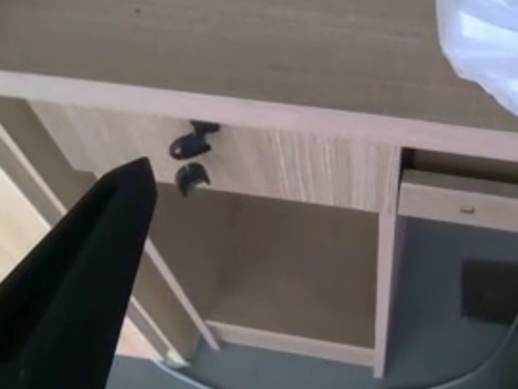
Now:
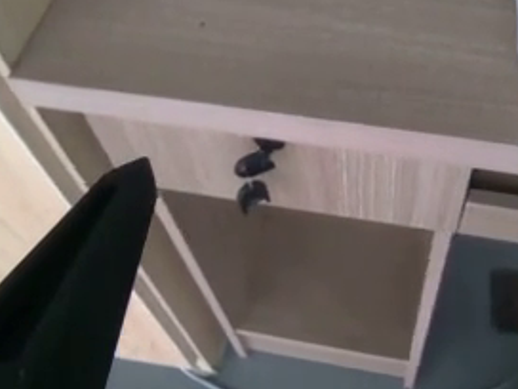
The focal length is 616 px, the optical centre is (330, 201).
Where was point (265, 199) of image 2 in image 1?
[205, 182]
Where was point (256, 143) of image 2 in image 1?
[191, 126]
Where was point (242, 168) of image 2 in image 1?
[177, 150]
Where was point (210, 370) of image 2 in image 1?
[182, 362]
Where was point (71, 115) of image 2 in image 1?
[13, 101]
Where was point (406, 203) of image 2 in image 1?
[344, 184]
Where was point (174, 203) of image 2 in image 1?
hidden
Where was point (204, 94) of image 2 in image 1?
[136, 77]
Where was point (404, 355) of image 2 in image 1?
[370, 343]
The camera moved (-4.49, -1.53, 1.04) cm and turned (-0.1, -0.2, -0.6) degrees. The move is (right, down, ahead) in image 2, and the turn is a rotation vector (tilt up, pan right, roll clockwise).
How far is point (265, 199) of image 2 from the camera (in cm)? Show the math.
In image 1: (205, 182)
Lens distortion: small
Without the rotation = (205, 182) rotated by (0.1, 0.2, 0.6) degrees = (207, 180)
Parallax in x = 207 - 265 = -58 px
Pixels from centre = 207 - 330 = -123 px
Depth = (focal length * move right - pixels from centre * move ahead) / parallax = (616 * (-4.49) - (-123) * 1.04) / (-58) = (-2765.84 - (-127.92)) / (-58) = -2637.92 / (-58) = 45.5 cm
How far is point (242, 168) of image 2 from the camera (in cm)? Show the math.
In image 1: (177, 150)
Lens distortion: small
Without the rotation = (177, 150) rotated by (0.1, 0.2, 0.6) degrees = (180, 147)
Parallax in x = 180 - 242 = -62 px
Pixels from centre = 180 - 330 = -150 px
Depth = (focal length * move right - pixels from centre * move ahead) / parallax = (616 * (-4.49) - (-150) * 1.04) / (-62) = (-2765.84 - (-156)) / (-62) = -2609.84 / (-62) = 42.1 cm
